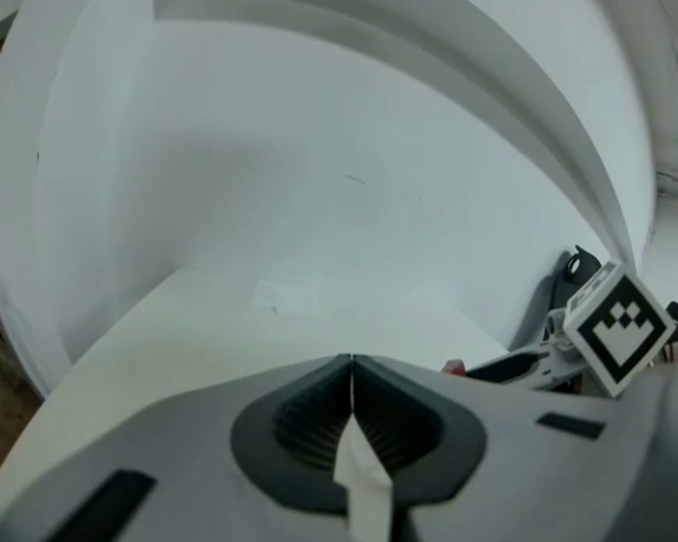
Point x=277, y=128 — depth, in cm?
35.9 centimetres.
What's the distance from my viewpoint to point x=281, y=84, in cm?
32.4 centimetres.
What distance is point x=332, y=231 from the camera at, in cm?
46.0 centimetres.
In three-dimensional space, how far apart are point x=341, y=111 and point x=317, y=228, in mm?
257 millimetres.
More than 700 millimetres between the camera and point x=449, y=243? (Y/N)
N.
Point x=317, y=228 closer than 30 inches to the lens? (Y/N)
Y.
